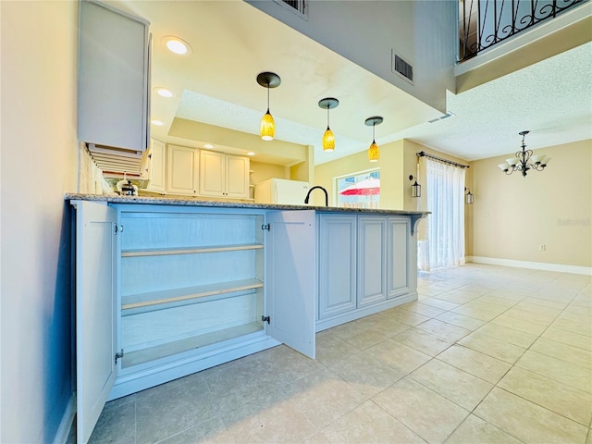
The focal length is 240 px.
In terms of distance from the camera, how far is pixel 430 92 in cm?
268

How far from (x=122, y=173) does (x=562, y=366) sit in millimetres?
3649

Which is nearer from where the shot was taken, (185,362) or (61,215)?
(61,215)

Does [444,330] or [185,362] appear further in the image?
[444,330]

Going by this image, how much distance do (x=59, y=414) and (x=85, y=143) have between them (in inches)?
54.7

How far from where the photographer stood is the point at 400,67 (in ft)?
7.85

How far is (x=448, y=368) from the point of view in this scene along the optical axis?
155 cm

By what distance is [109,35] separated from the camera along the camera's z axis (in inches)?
55.9

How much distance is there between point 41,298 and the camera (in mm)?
873

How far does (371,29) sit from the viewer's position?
217cm

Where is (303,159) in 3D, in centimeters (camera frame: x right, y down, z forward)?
(16, -130, 494)

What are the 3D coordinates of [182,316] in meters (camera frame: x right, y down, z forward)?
(-0.79, 0.66, 1.67)

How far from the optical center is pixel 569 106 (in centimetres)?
323

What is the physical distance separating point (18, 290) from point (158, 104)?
2456 mm

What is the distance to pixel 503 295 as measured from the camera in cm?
314

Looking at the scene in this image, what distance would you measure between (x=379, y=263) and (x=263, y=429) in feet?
5.99

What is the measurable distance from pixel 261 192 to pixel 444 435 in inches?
164

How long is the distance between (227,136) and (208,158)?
503mm

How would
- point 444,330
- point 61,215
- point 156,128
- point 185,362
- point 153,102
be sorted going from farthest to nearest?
point 156,128, point 153,102, point 444,330, point 185,362, point 61,215

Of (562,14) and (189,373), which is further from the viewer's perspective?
(562,14)

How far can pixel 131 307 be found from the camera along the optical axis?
129 cm

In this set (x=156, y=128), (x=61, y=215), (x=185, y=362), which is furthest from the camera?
(x=156, y=128)

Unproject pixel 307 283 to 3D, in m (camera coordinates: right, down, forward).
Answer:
(0.07, 0.38, 1.48)
